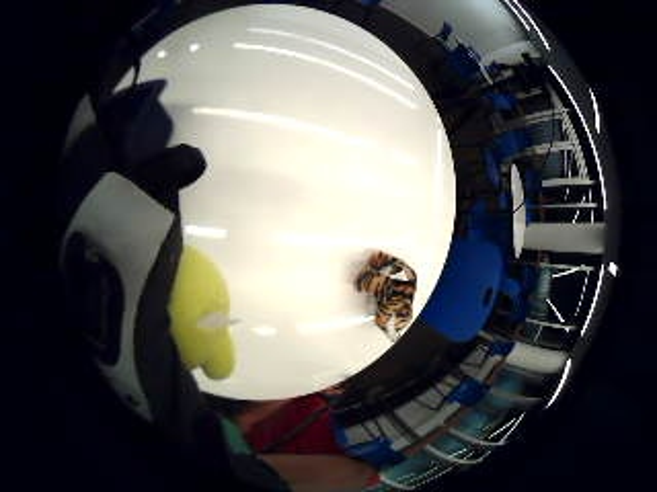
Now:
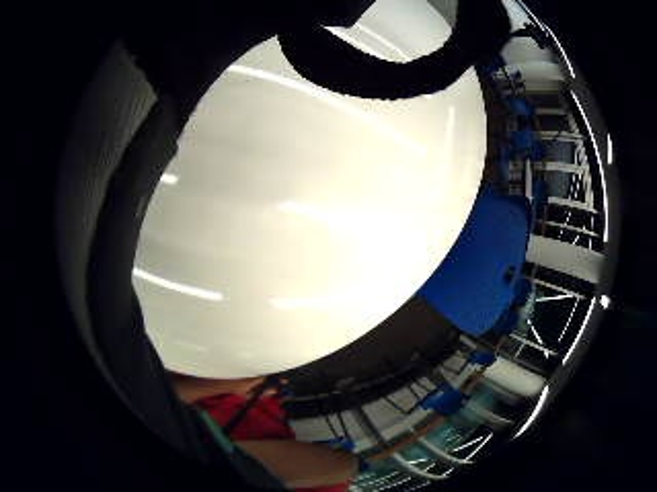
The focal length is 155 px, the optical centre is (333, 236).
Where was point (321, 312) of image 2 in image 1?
[361, 360]
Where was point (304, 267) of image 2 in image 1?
[354, 350]
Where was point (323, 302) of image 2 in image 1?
[361, 357]
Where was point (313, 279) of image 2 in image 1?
[357, 352]
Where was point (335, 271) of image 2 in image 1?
[364, 347]
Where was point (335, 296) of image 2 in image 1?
[365, 354]
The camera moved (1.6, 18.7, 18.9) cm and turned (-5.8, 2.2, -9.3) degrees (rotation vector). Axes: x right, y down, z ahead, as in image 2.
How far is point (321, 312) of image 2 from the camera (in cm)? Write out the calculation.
Same point in image 1: (361, 360)
Lens distortion: too large to triangulate
Estimated depth ~ 11.7 cm
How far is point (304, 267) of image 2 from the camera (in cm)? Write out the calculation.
Same point in image 1: (354, 350)
Lens distortion: too large to triangulate
Estimated depth ~ 10.4 cm
